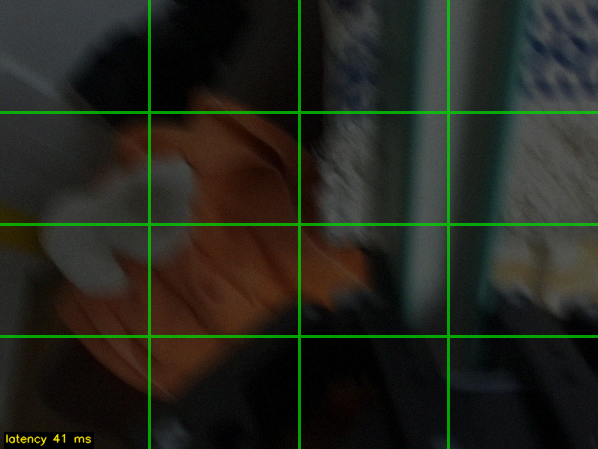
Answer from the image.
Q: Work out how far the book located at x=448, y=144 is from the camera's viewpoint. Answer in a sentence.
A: I'd say 10.5 cm.
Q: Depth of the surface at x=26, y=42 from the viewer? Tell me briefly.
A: Roughly 96.6 cm from the viewpoint.
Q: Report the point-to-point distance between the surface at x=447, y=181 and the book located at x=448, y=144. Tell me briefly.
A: Around 0.9 cm.
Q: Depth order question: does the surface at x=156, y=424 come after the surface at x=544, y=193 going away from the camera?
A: No
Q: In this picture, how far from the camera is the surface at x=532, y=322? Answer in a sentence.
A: That's 11.1 cm.
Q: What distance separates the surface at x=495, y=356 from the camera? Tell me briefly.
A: Estimated at 12.1 cm.
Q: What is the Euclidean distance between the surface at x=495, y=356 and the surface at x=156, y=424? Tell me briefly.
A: Straight line: 8.7 cm.
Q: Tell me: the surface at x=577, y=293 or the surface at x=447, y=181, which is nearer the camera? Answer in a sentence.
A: Pretty sure it's the surface at x=447, y=181.
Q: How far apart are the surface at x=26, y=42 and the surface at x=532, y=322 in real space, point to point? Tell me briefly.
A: ~112.0 cm
